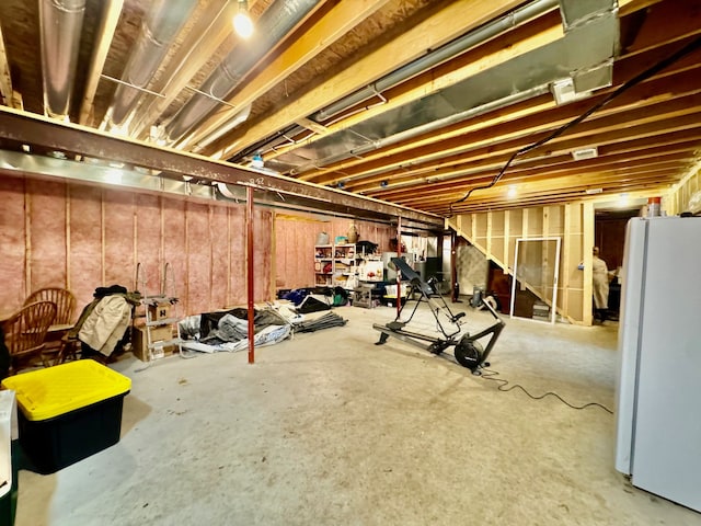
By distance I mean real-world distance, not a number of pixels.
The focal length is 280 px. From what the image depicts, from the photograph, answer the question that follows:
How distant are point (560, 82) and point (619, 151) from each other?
1.81 m

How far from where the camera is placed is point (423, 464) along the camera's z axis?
172 cm

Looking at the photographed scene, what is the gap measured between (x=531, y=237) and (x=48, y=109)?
7.56 m

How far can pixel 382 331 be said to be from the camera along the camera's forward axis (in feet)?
13.2

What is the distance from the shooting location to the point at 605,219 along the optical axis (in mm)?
7102

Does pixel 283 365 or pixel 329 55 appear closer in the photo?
pixel 329 55

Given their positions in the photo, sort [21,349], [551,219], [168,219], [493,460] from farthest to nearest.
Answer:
[551,219] → [168,219] → [21,349] → [493,460]

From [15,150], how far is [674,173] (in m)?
7.97

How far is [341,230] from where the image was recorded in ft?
27.4

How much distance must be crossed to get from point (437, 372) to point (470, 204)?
3.98m

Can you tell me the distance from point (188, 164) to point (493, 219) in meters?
6.39

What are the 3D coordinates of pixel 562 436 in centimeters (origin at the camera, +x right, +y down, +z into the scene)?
(155, 127, 202)

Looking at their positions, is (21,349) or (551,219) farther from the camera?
(551,219)

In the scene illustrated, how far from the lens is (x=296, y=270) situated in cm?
741

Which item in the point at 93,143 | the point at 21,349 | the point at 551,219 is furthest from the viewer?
the point at 551,219

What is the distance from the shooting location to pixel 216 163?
3027 millimetres

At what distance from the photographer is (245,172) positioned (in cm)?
326

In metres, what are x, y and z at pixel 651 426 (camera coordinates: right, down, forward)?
(1.64, 0.89, 1.50)

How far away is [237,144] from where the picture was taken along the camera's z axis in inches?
112

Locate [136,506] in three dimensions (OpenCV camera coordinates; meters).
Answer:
(-1.10, 1.25, 1.42)

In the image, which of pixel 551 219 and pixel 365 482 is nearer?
pixel 365 482

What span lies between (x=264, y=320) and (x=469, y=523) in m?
3.72

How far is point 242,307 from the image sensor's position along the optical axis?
529 centimetres
